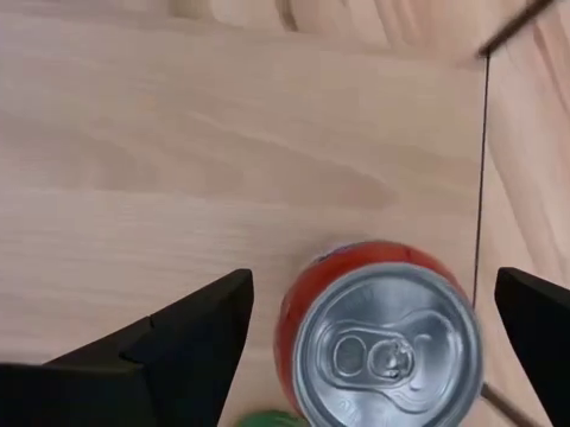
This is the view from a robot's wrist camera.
**Question:** Give the straight-line distance between the red cola can @ (378, 354) and the tool tip.
**Answer:** About 2.3 centimeters

